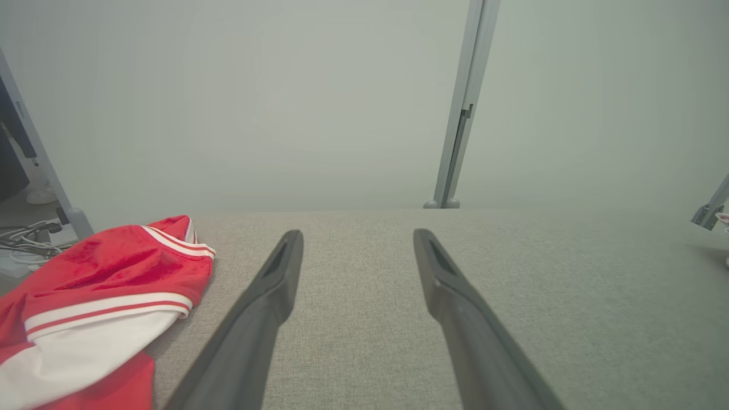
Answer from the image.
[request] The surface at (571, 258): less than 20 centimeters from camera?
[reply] no
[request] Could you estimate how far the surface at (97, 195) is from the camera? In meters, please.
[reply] The surface at (97, 195) sits about 0.686 meters away.
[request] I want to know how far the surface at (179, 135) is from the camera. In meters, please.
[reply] I'd estimate 0.641 meters.
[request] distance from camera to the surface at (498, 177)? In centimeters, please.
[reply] Around 80.3 centimeters.
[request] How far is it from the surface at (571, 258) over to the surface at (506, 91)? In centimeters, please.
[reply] 48.9 centimeters
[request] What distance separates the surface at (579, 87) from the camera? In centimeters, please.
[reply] 68.8 centimeters from the camera.
